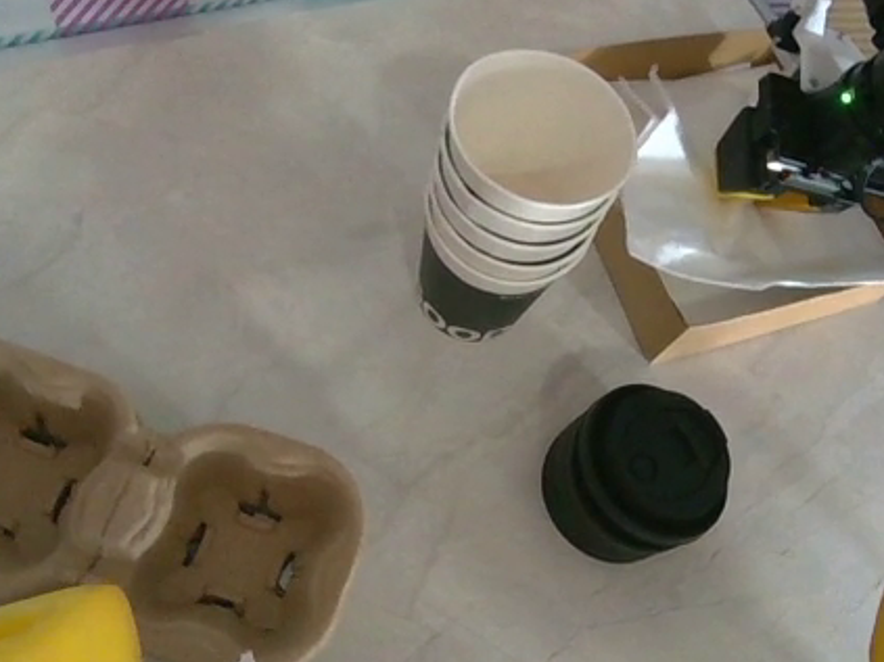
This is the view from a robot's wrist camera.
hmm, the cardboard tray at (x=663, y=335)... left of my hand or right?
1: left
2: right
2: right
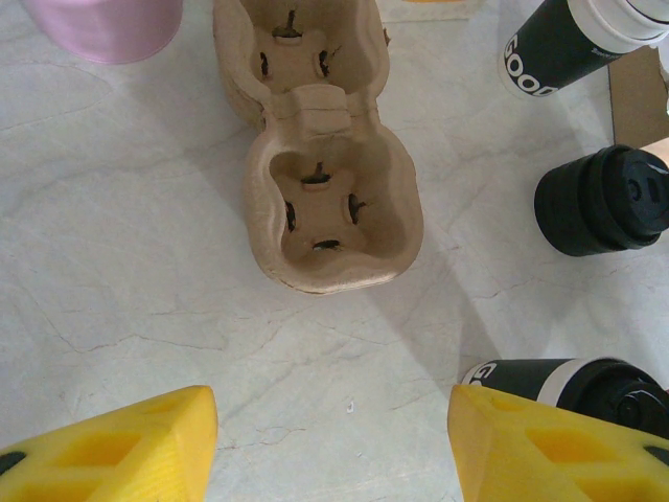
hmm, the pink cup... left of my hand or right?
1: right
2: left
2: left
